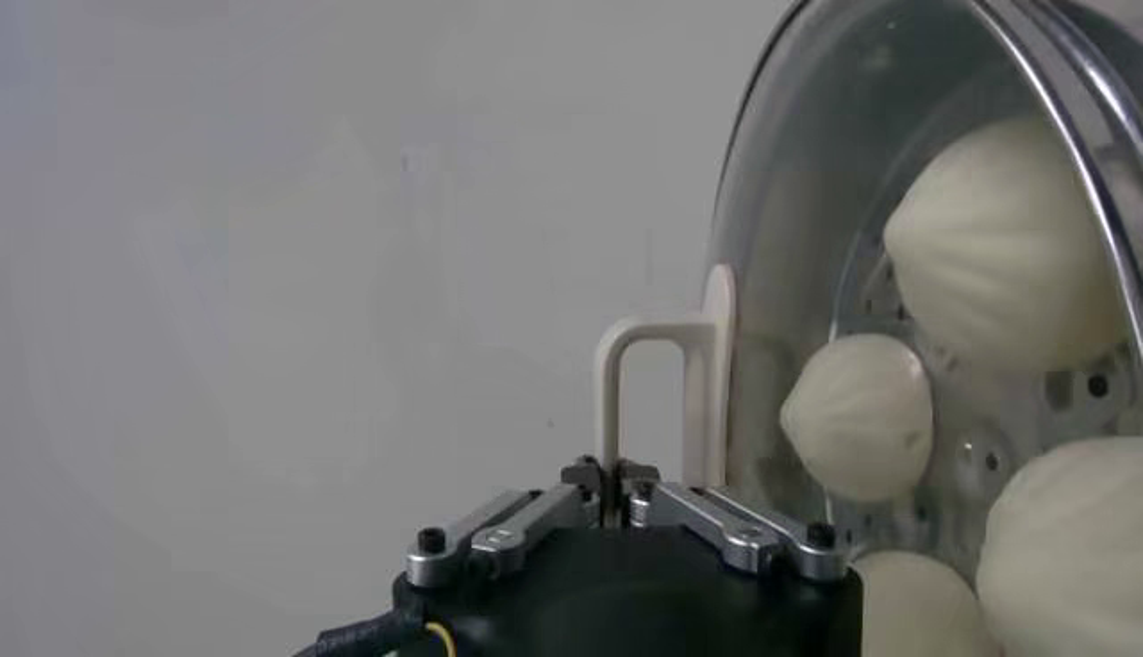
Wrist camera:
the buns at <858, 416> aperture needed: 0.07 m
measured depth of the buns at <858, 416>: 0.25 m
